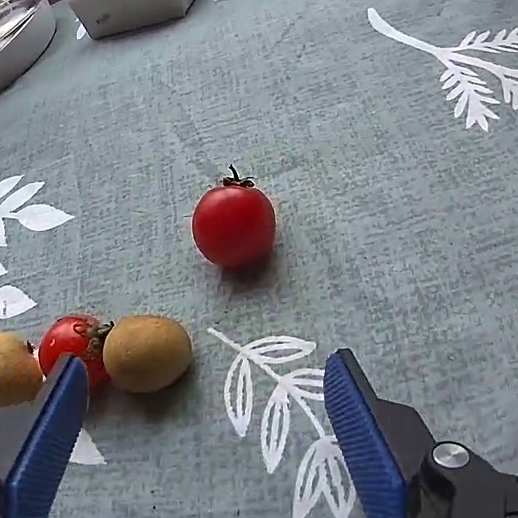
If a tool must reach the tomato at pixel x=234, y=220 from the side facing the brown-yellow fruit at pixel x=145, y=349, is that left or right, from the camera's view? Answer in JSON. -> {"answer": "left"}
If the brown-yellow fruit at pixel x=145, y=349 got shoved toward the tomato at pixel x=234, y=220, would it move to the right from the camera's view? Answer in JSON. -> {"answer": "yes"}
